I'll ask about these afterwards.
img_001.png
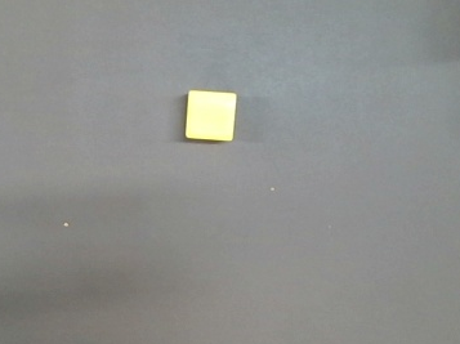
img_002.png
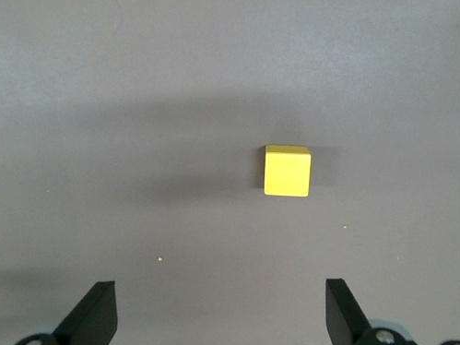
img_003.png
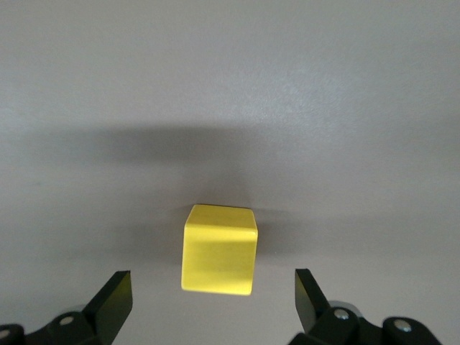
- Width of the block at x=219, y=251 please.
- roughly 51 mm
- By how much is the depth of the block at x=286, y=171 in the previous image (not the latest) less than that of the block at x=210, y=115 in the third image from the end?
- 124 mm
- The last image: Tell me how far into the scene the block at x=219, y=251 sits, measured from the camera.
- roughly 193 mm
